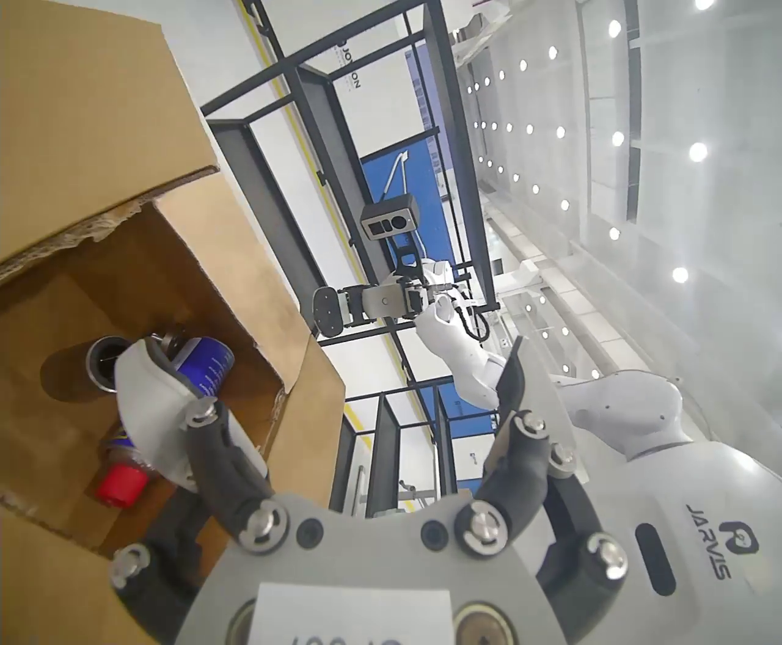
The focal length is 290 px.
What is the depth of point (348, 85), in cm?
230.7
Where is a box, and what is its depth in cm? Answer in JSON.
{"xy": [126, 234], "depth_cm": 23.5}
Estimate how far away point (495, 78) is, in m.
4.75
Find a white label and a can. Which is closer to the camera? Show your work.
White label: pixel (291, 614), depth ~ 4.5 cm
Can: pixel (204, 359), depth ~ 28.0 cm
Compare the depths: 4.5 < 28.0
Answer: white label
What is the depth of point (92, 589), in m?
0.14
